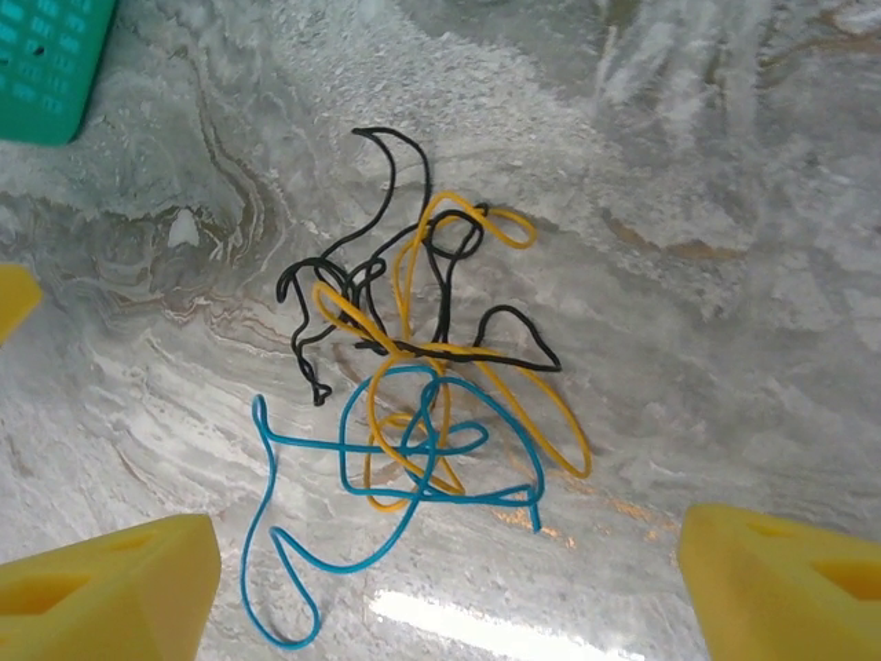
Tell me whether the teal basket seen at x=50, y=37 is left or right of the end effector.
left
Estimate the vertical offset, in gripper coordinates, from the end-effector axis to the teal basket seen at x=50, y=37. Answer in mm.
90 mm up
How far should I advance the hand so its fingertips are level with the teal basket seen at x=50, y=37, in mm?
228 mm
